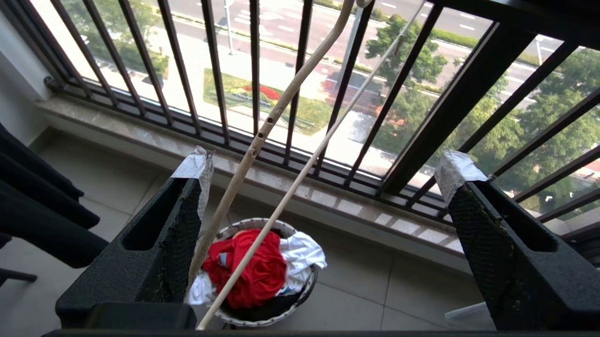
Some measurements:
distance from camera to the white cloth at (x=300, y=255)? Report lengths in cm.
99.6 centimetres.
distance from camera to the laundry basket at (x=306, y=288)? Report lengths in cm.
97.1 centimetres.
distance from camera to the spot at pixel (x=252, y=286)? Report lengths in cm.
89.1 centimetres.
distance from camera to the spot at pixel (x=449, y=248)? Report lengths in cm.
114.3 centimetres.
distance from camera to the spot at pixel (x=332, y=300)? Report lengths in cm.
127.2 centimetres.
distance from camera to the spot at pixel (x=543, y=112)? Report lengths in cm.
69.9 centimetres.
